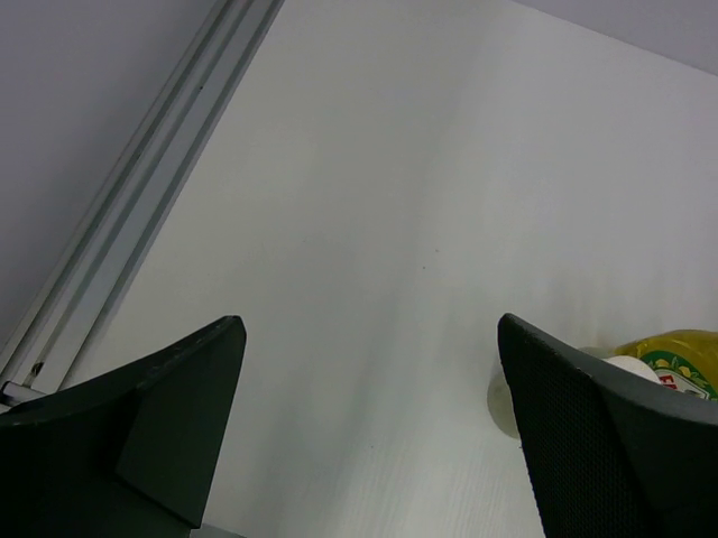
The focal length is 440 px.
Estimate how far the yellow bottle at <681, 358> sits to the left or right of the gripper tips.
Something like 25.8 centimeters to the right.
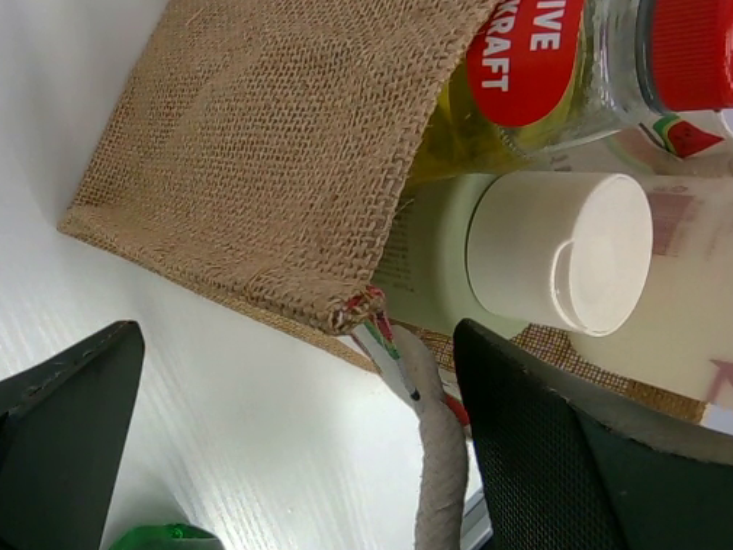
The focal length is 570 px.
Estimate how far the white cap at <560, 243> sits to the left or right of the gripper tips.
Something like 7.1 centimeters to the right.
